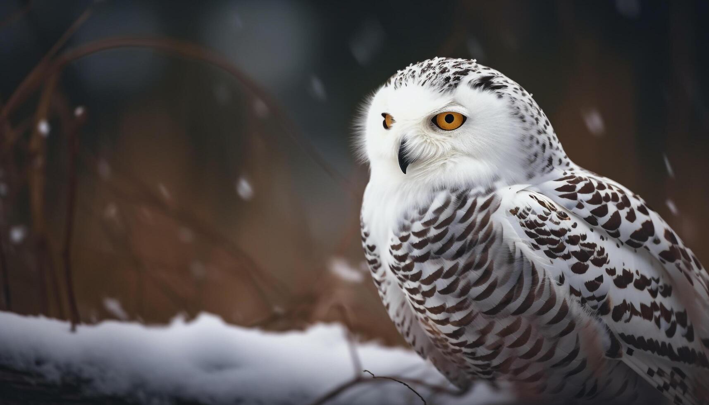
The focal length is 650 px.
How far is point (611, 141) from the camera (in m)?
0.583
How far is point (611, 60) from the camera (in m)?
0.576
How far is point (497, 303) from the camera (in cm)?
37.0
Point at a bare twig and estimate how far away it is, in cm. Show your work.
Position in the image: (70, 220)
Edges: (72, 330), (81, 113)
Size in pixels = √((81 − 72)² + (330 − 113)²) = 217 px
Real size ≈ 14.0 cm
Distance = focal length × real size ÷ size in pixels = 650 × 14.0 ÷ 217 = 41.9 cm
